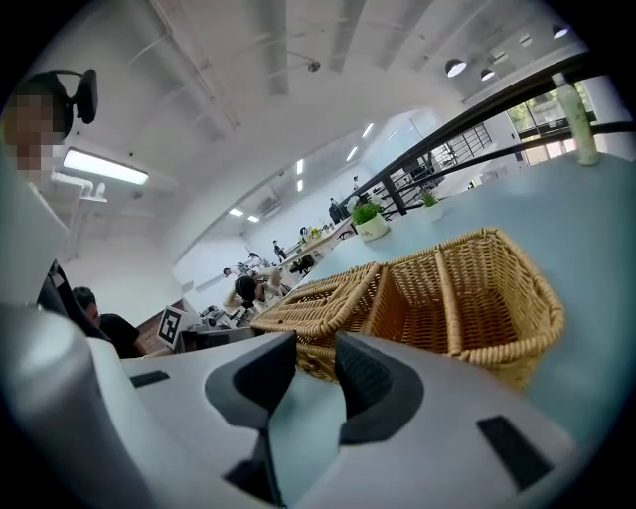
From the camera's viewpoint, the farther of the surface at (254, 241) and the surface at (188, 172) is the surface at (254, 241).
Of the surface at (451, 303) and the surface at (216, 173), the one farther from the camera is the surface at (216, 173).
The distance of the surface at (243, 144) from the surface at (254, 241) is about 372 centimeters.
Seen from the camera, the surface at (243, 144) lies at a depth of 229 centimeters.
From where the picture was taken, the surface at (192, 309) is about 242 centimeters away.
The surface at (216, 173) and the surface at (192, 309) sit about 272 centimeters from each other.
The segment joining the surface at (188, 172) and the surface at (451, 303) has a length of 383 centimeters.
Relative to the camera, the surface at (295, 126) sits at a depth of 236 centimeters.
